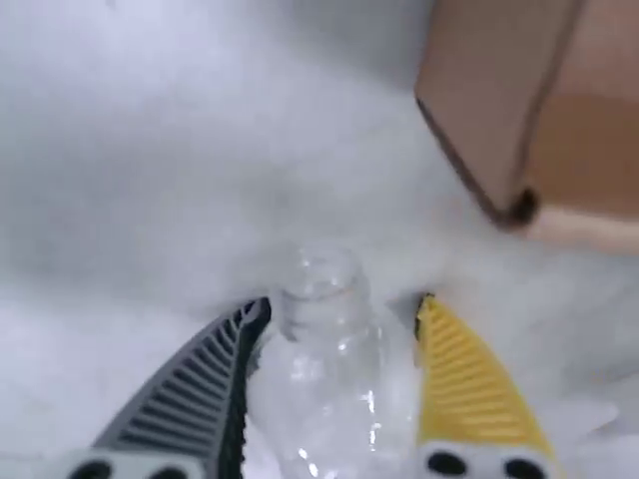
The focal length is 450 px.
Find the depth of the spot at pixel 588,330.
around 138 millimetres
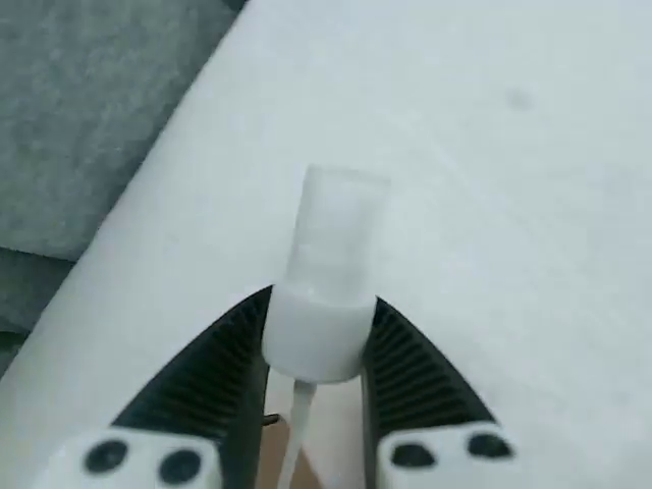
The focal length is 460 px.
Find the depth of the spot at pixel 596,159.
around 140 millimetres
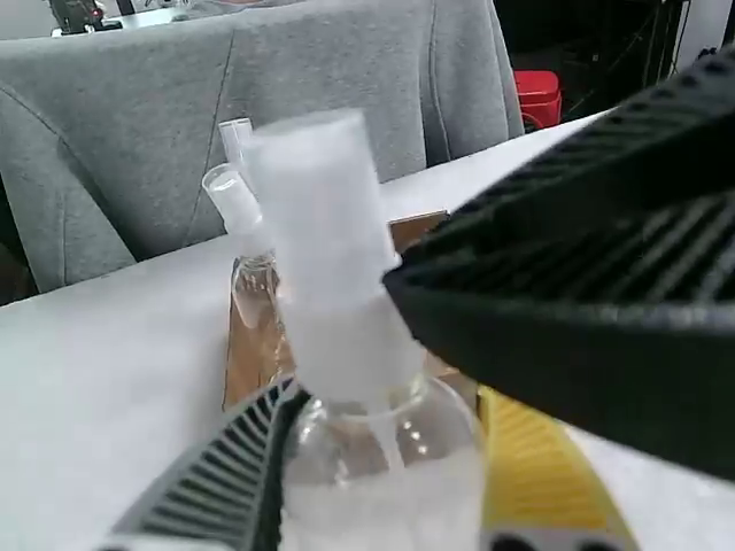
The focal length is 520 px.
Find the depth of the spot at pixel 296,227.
around 80 millimetres
